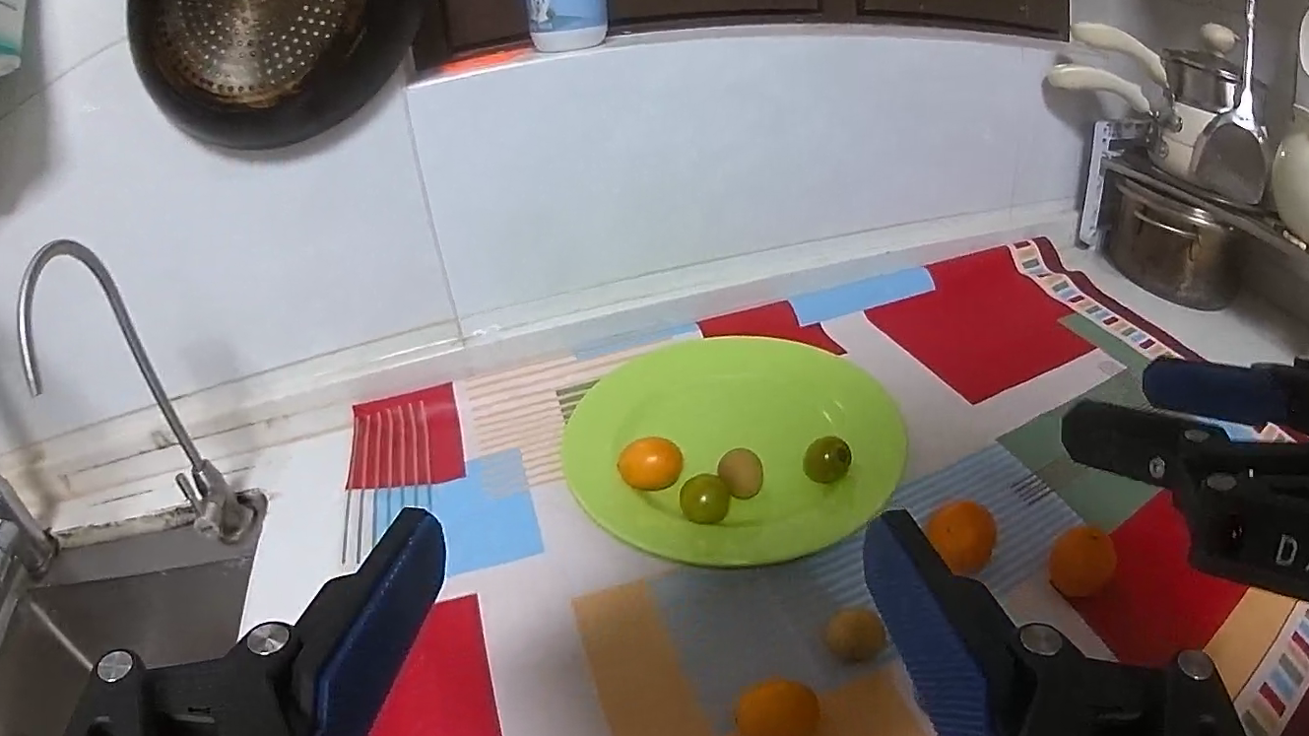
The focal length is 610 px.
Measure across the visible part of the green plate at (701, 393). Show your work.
Real span ≈ 21.5 cm
Edges: (561, 451), (905, 451)
Apparent span = 905 - 561 = 344 px
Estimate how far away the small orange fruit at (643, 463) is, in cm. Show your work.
Real span ≈ 3.8 cm
Edges: (618, 463), (683, 463)
Apparent span = 683 - 618 = 65 px
Depth = focal length × real span / apparent span = 610 × 3.8 / 65 = 35.7 cm
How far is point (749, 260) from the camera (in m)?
0.514
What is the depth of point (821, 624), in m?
0.272
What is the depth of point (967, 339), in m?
0.474
